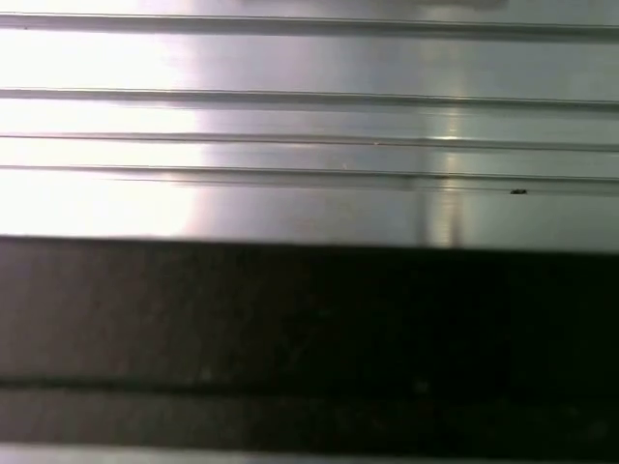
### Give me the range from the camera to the spot at (62,62). Give it in millimeters. Just the number.
197

### Measure the straight-line distance from the spot at (95,114) to the spot at (62,62). Give it in millimeters. Just the number.
31

### Say the depth of the spot at (268,150). Give it in millimeters. Just the number.
202

### is the spot at (246,380) more distant from the lens than the spot at (95,114)
(yes/no)
No

### please estimate depth for the spot at (318,352)
Give it in millimeters. Just the number.
134

### What is the true 3D distance from the spot at (268,150) to the spot at (246,380)? Give it in millimeters. Just the number.
118

### How much distance lies between the spot at (586,65) and the spot at (503,342), point to point? Give it in millimeters. Just the number.
157

